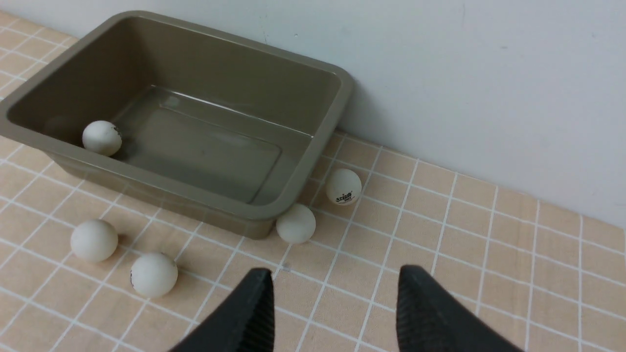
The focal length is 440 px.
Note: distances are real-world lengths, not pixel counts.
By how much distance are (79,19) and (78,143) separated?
22.4 centimetres

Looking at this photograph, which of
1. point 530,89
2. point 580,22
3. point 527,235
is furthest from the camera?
point 527,235

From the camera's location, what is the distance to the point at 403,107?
0.508 m

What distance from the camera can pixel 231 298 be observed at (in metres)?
0.096

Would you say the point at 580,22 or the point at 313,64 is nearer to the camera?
the point at 580,22

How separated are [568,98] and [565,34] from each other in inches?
2.60

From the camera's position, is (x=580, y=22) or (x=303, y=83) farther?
(x=303, y=83)

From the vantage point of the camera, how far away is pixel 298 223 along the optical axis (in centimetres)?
43.2

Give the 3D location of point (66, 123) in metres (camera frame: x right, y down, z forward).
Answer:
(-0.280, -0.066, 0.489)

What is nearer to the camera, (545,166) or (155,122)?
(545,166)

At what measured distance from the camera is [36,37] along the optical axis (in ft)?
2.107

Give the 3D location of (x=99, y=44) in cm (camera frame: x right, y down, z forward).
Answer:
(-25.4, -15.9, 50.7)

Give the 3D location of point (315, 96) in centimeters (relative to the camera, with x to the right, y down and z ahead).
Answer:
(-0.8, -10.3, 51.8)

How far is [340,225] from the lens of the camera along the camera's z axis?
475 mm

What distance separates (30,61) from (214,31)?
11.27 inches

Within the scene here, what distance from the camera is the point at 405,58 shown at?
18.24 inches

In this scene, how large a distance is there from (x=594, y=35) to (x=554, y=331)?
26.7cm

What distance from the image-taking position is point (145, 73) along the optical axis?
57.6 centimetres

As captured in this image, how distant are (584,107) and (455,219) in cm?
16.6

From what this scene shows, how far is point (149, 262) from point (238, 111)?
9.73 inches

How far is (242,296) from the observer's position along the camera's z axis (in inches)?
3.79

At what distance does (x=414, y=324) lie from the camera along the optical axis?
10.1 cm

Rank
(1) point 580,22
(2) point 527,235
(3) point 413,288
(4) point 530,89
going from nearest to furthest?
(3) point 413,288
(1) point 580,22
(4) point 530,89
(2) point 527,235
